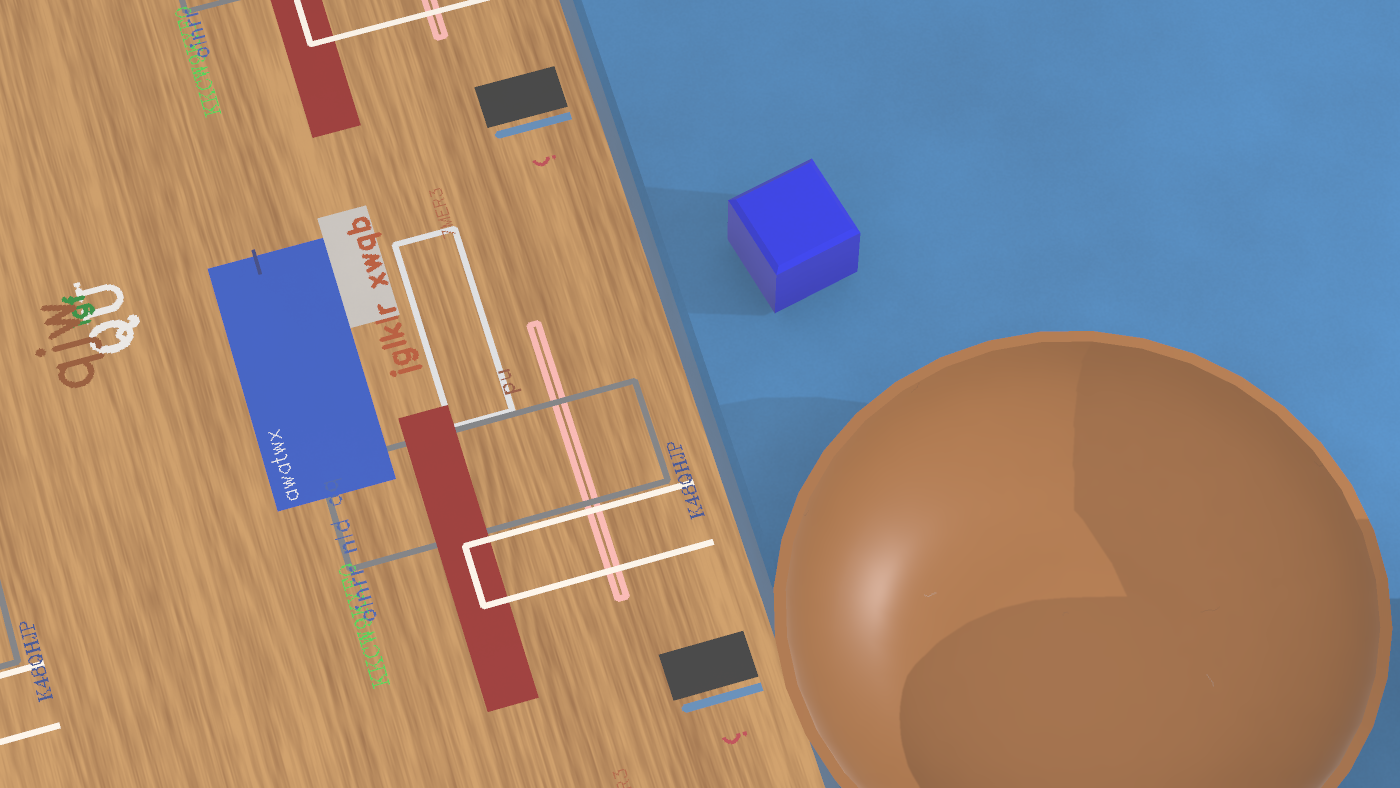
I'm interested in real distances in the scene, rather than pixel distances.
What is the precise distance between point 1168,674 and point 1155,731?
16 millimetres

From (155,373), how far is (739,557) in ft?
0.881

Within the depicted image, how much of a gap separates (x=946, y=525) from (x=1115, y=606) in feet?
0.158

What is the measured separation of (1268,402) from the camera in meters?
1.096

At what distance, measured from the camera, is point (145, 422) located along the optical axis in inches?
73.87

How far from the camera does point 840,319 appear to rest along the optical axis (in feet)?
3.771

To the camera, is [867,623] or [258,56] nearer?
[867,623]

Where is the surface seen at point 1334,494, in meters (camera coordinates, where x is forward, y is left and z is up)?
(1.089, -0.160, -0.025)

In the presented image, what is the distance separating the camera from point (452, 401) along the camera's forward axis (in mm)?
1881

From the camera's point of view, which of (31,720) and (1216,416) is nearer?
(1216,416)

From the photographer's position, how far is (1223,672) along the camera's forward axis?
3.616 feet

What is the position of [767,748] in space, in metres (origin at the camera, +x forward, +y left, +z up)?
(1.813, -0.028, -0.148)

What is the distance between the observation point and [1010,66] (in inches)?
46.55

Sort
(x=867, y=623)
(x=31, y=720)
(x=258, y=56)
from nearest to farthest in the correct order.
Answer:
(x=867, y=623) < (x=31, y=720) < (x=258, y=56)

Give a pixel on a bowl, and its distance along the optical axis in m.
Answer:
[1081, 580], 1.113 m

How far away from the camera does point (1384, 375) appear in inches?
44.99

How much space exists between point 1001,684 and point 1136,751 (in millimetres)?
38

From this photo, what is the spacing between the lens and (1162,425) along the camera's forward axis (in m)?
1.115
